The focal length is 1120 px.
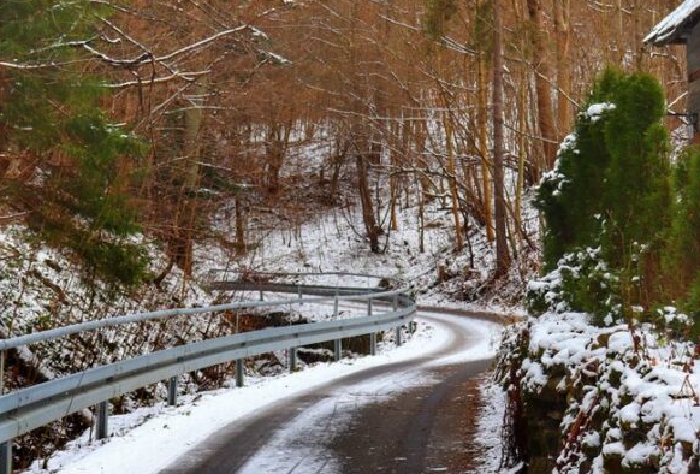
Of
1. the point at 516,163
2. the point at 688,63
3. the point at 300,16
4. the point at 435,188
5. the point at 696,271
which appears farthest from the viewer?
the point at 435,188

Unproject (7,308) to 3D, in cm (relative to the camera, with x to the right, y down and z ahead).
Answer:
(-607, 127, 1959)

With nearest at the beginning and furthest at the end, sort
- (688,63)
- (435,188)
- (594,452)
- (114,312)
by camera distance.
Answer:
1. (594,452)
2. (114,312)
3. (688,63)
4. (435,188)

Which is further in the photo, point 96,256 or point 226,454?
point 96,256

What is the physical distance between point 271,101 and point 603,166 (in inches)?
1113

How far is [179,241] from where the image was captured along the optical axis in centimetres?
2547

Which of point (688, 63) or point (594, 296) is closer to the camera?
point (594, 296)

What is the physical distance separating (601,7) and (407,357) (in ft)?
38.5

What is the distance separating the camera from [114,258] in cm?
1804

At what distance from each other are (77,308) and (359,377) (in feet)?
19.5

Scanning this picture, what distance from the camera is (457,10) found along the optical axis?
33220mm

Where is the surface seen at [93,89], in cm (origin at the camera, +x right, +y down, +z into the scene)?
(-406, -233, 1749)

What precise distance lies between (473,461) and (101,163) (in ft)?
29.6

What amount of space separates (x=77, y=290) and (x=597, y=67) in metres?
24.8

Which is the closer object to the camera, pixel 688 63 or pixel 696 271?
pixel 696 271

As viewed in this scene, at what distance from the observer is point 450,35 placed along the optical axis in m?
39.5

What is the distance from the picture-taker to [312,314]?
34.0 m

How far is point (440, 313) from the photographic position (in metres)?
38.5

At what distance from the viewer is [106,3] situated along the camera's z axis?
58.9 feet

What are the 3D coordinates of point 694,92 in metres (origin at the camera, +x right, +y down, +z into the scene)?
(7.61, -3.22, 25.41)

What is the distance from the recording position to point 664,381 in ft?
22.7

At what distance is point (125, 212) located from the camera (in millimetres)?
17930

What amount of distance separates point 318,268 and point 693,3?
103ft
